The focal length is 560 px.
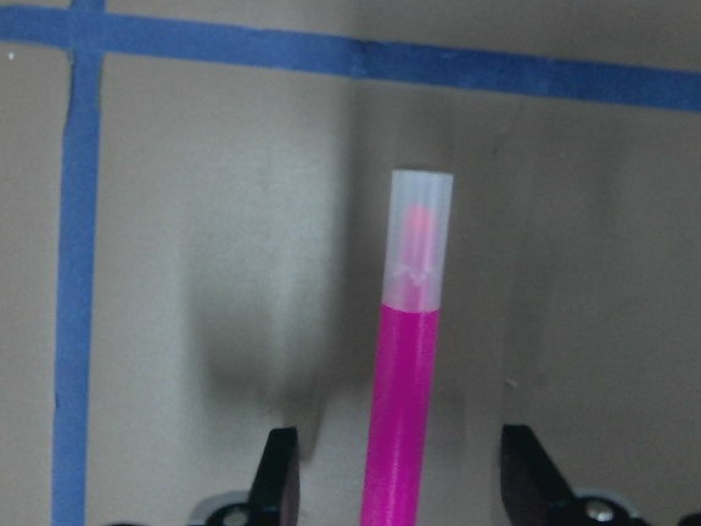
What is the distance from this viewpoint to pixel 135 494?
6.53 inches

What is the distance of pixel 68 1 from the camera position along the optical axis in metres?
0.145

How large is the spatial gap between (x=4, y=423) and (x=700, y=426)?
199 millimetres

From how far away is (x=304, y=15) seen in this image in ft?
0.476

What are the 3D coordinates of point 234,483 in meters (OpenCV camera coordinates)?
(-0.034, 0.064, 0.165)

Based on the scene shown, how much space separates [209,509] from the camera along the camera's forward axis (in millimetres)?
163

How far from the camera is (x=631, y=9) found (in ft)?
0.471

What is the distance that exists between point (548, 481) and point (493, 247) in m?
0.060

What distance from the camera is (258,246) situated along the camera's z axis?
0.154m

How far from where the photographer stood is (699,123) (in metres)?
0.148

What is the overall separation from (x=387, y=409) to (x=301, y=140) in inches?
2.96

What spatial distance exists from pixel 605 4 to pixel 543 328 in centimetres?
8.7

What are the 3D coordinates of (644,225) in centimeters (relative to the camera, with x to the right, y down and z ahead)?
(8.0, -1.0, 15.2)

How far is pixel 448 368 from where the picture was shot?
159mm

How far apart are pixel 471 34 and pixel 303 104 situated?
0.155 feet

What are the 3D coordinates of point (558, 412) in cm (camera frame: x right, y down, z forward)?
(5.9, 4.2, 16.0)

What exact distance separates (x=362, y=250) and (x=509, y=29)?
0.069m

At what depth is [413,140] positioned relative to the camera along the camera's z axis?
0.149 metres
